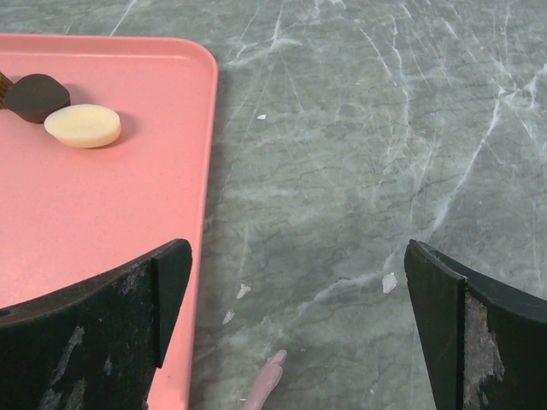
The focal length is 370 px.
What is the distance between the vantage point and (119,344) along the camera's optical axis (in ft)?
0.331

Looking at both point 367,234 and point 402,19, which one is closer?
point 367,234

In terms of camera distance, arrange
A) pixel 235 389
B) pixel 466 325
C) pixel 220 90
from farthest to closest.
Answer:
pixel 220 90 → pixel 235 389 → pixel 466 325

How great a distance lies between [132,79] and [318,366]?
0.716 feet

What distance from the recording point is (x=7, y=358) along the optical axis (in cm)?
6.6

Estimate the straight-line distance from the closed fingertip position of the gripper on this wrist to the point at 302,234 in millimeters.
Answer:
62

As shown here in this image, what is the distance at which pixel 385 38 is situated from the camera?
11.28 inches

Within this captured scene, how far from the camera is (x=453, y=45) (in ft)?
0.929

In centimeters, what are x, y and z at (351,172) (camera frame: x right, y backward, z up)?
(4.9, -22.9, 2.0)

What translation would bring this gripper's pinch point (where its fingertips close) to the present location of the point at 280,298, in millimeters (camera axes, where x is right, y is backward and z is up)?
(-6, -45, -31)

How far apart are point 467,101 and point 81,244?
0.871 ft

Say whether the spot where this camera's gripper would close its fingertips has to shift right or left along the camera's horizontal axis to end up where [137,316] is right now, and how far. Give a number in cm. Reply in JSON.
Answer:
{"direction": "left", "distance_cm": 4.9}

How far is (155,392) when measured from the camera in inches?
6.88

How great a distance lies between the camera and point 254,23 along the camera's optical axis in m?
0.294

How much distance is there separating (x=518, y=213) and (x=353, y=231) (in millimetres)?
106

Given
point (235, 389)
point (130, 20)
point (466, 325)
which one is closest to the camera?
point (466, 325)

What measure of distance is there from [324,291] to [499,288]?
0.115 meters

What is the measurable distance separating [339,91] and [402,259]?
12.8 cm

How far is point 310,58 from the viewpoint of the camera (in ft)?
0.906

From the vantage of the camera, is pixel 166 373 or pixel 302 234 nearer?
pixel 166 373

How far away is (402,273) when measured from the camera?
19.8 cm

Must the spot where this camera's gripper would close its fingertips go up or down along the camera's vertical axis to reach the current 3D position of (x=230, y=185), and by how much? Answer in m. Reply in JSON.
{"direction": "up", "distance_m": 0.029}

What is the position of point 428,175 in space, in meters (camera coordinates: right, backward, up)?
(0.099, -0.227, 0.019)

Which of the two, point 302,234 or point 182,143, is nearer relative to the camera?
point 302,234

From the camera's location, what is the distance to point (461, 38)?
0.287m

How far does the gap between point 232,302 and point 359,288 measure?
67 mm

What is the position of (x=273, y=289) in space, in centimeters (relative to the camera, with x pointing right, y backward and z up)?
(0.0, -19.7, -4.4)
